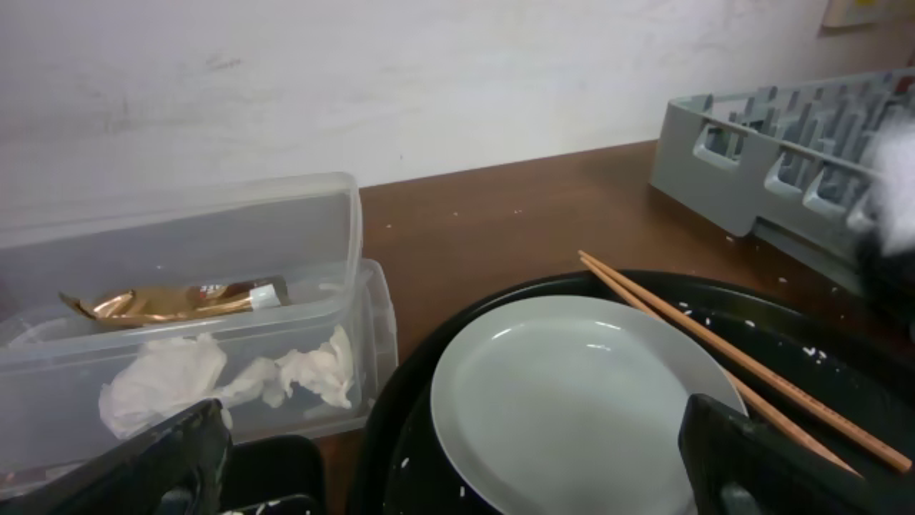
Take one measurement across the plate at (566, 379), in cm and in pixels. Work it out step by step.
Real size: about 19.2 cm
Edge pixels: (431, 405), (742, 405)
Apparent size = 742 - 431 = 311 px
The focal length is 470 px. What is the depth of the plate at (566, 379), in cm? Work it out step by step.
Depth = focal length * real size / apparent size = 470 * 19.2 / 311 = 29.0 cm
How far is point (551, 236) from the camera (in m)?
0.50
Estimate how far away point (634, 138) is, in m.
0.72
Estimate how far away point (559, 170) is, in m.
0.64
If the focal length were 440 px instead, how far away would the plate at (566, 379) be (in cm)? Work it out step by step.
Depth = focal length * real size / apparent size = 440 * 19.2 / 311 = 27.2 cm
